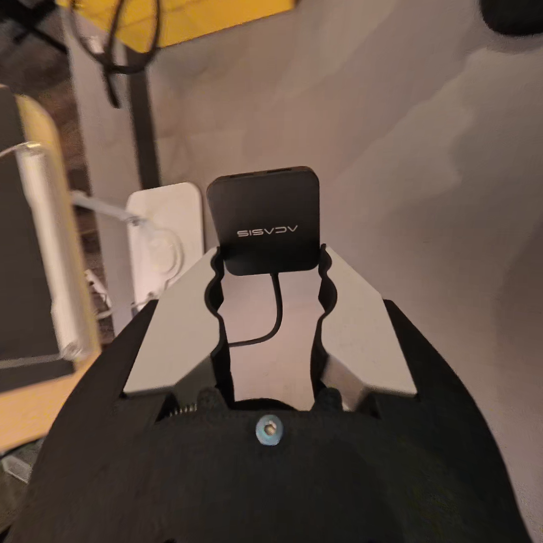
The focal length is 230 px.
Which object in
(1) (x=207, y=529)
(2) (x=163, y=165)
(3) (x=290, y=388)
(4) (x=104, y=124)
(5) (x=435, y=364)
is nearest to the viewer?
(1) (x=207, y=529)

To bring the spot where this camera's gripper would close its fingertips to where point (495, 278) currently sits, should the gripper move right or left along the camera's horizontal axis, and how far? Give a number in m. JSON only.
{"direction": "right", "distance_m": 0.226}

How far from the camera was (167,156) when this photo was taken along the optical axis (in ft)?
1.230

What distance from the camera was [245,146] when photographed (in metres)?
0.320

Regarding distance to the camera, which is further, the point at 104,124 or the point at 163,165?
the point at 104,124

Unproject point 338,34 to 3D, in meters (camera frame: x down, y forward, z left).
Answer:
(-0.272, 0.261, -0.077)

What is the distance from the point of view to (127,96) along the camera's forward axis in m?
0.394

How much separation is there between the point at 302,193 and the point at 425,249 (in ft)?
0.649

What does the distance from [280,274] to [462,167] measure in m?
0.229

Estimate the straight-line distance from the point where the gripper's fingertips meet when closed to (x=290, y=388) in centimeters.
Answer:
26.2

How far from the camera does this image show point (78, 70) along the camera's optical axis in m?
0.437

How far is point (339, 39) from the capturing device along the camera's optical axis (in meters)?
0.261

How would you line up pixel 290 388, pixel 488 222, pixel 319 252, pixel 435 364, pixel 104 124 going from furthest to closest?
pixel 104 124, pixel 290 388, pixel 488 222, pixel 319 252, pixel 435 364

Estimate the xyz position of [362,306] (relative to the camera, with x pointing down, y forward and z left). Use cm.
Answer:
(1.3, 8.7, -3.5)

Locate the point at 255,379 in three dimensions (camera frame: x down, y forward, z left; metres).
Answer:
(0.168, 0.355, 0.025)

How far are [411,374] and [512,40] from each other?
331 millimetres

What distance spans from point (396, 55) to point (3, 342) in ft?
1.592

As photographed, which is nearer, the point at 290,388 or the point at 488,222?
the point at 488,222

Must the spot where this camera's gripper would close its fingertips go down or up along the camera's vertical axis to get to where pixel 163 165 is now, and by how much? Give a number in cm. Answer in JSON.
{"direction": "up", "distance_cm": 16.1}

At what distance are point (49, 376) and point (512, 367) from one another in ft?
1.524

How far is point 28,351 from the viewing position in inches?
8.65

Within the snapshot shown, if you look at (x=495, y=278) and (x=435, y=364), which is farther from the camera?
(x=495, y=278)

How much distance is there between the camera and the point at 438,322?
9.96 inches

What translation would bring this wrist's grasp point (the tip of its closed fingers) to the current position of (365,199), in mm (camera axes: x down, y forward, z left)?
(-69, 116, -111)

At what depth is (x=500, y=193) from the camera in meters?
0.221

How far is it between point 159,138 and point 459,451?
18.71 inches

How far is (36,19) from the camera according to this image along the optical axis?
1.533 m
